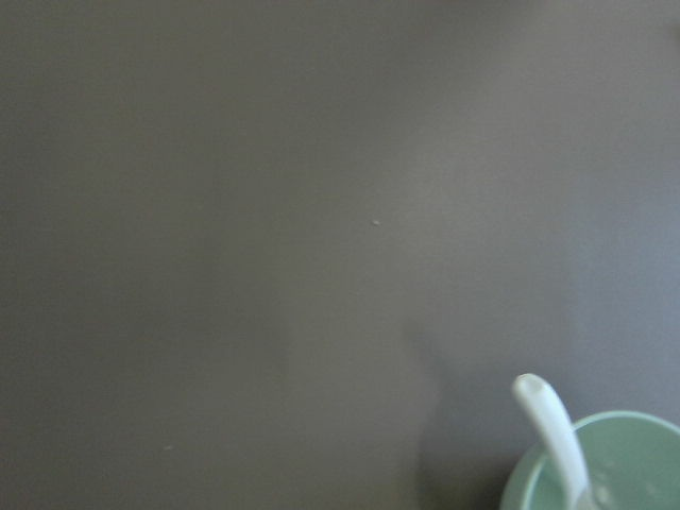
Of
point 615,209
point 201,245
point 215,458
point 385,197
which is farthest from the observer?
point 615,209

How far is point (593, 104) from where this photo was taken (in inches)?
15.68

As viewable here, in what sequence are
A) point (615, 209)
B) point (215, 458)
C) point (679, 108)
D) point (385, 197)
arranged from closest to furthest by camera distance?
point (215, 458) → point (385, 197) → point (615, 209) → point (679, 108)

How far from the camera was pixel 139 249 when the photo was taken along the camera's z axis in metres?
0.267

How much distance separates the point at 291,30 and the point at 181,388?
0.247m

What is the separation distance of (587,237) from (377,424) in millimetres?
203

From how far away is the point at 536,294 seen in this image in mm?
322

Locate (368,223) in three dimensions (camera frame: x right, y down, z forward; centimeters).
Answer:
(1.7, -2.1, 30.7)

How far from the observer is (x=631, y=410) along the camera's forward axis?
31.1 cm

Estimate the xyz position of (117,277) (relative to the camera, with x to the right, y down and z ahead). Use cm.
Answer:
(-11.7, 1.0, 25.9)

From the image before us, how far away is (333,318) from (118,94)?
18.4cm

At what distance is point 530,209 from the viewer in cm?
34.4

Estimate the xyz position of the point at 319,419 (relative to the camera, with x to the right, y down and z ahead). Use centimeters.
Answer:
(-1.1, 8.5, 26.1)

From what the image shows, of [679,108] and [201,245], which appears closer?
[201,245]

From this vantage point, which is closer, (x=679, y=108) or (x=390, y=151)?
(x=390, y=151)

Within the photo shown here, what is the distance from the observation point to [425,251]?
1.021ft

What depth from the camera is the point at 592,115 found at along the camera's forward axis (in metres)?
0.393

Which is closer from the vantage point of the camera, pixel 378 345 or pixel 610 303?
pixel 378 345

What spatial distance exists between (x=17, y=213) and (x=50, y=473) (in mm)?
132

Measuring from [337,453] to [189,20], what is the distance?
283mm

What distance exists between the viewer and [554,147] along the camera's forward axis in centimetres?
36.9

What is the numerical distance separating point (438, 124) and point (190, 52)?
0.172 meters

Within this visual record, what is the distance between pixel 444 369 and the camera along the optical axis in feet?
0.944
